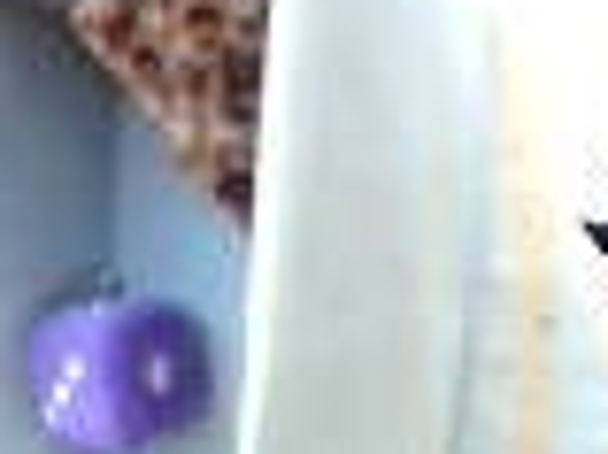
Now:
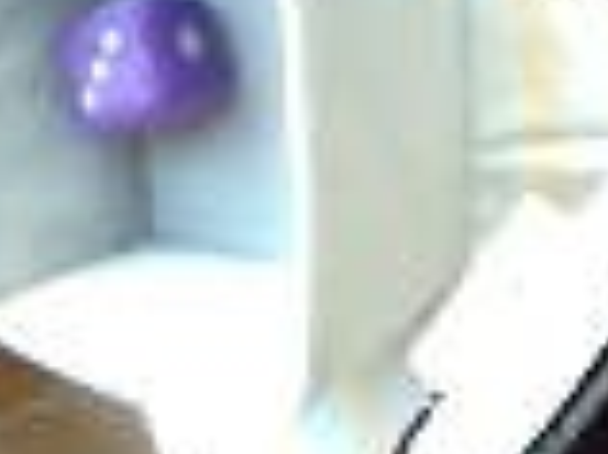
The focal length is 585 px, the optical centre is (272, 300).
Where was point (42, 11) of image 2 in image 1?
[16, 287]
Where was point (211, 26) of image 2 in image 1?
[190, 349]
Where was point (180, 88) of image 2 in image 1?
[142, 430]
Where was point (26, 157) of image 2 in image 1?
out of view
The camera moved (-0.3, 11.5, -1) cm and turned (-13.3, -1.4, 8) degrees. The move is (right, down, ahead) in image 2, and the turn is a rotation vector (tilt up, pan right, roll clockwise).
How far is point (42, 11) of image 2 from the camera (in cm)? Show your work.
Same point in image 1: (16, 287)
Lens distortion: too large to triangulate
Depth ≈ 31.1 cm
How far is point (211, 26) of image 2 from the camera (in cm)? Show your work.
Same point in image 1: (190, 349)
Lens distortion: too large to triangulate
Depth ≈ 31.3 cm
